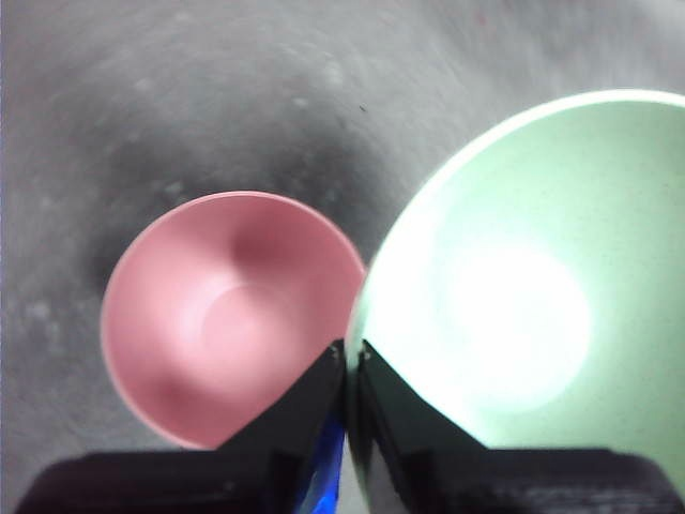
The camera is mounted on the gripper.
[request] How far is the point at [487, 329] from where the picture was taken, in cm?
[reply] Close to 18.0 cm.
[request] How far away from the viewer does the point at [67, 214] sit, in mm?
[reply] 364 mm.
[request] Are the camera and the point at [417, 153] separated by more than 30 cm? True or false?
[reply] true
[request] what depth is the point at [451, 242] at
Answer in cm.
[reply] Its depth is about 16.3 cm.
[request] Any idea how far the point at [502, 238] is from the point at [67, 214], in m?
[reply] It's about 0.328 m.
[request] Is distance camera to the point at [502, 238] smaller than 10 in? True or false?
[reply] true
